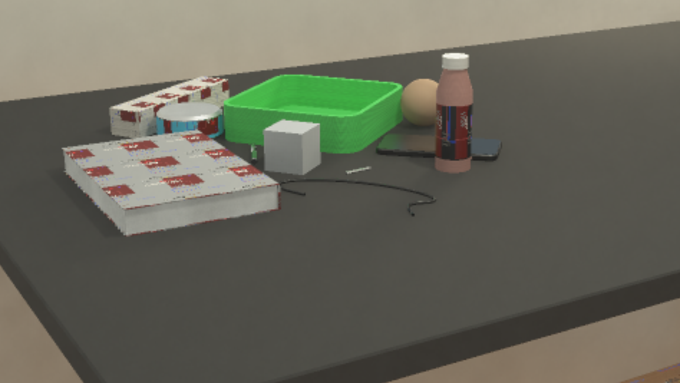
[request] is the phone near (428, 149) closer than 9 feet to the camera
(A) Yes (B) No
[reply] A
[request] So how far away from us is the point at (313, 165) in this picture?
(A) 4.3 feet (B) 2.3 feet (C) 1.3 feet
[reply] A
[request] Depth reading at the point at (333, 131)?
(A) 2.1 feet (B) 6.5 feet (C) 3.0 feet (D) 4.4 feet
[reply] D
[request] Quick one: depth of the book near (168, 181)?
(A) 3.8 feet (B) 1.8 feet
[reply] A
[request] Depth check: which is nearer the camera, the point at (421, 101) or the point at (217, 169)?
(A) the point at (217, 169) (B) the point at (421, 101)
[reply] A
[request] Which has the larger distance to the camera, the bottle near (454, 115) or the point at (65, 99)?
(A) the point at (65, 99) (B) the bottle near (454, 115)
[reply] A
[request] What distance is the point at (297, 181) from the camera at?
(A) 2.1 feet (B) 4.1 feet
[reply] B
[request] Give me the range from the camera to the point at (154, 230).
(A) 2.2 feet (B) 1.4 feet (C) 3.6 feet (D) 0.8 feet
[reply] C
